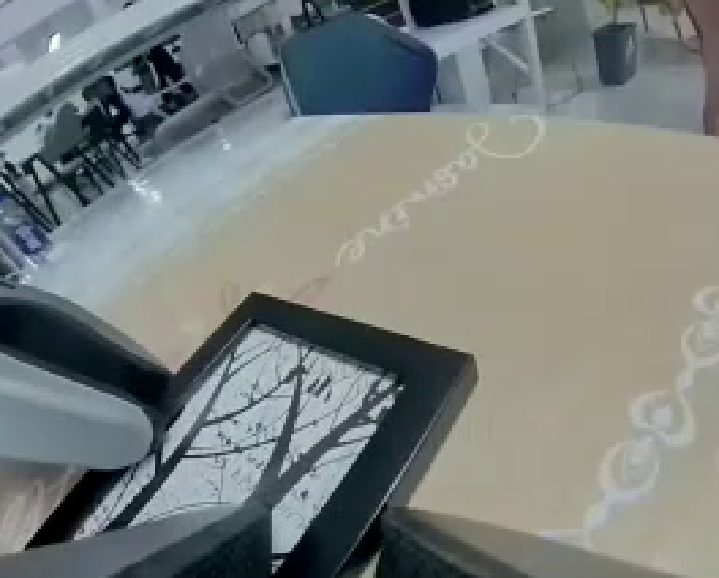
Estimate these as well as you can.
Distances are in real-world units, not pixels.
how far apart pixel (635,192) and pixel (477,12) Answer: 167.2 centimeters
Is pixel (622,380) more than 29 centimeters from where the picture was taken? Answer: No
Is pixel (477,12) less than 80 centimeters from the camera? Answer: No
Of pixel (635,192) and pixel (507,462), which sits deeper in the scene? Answer: Pixel (635,192)
Estimate, in the real 3D scene, the distance from pixel (472,102) to pixel (91,353). Answer: 226.8 centimeters
Report the depth value at pixel (91,353). Answer: 17.0 centimeters
In this picture, how far from the camera is pixel (172,246)? Answer: 33.5 centimeters
